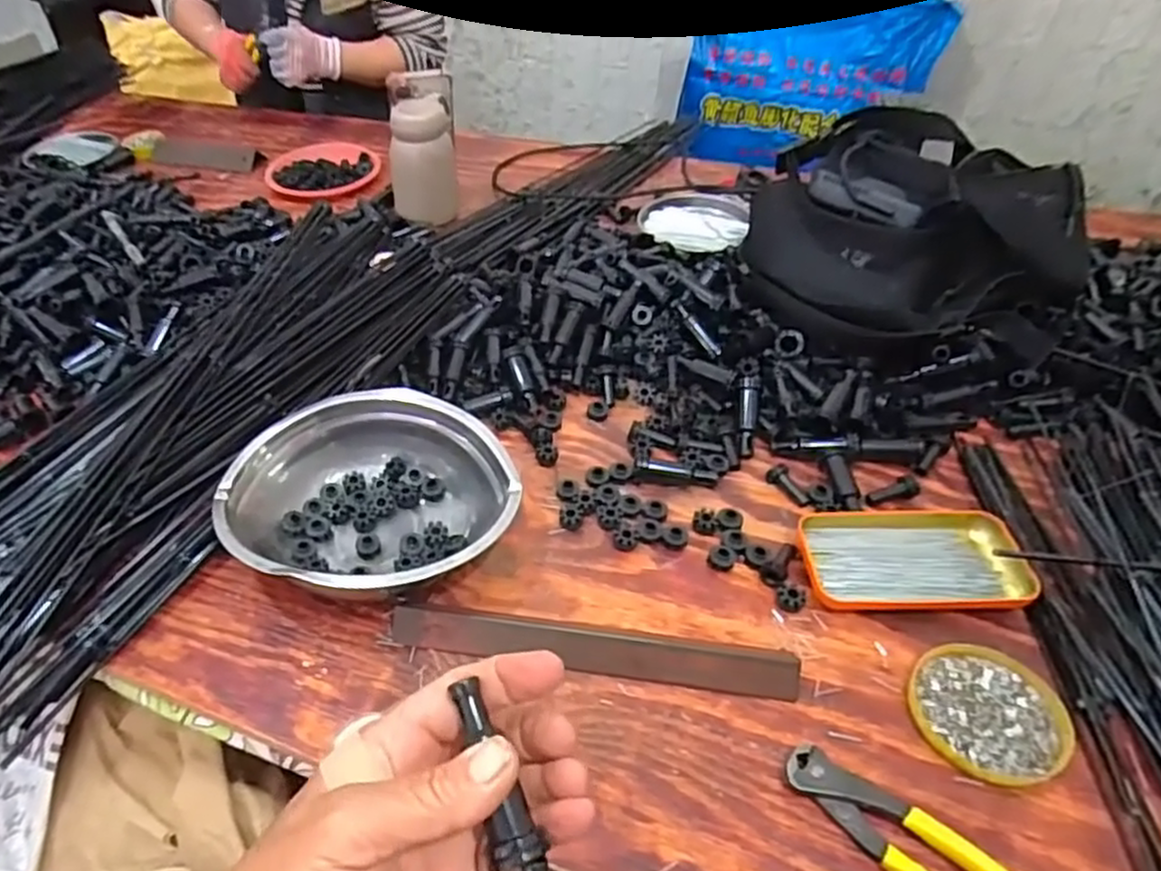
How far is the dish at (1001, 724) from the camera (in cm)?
43.8
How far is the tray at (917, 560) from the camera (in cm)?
51.0
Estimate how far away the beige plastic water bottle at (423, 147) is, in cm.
87.9
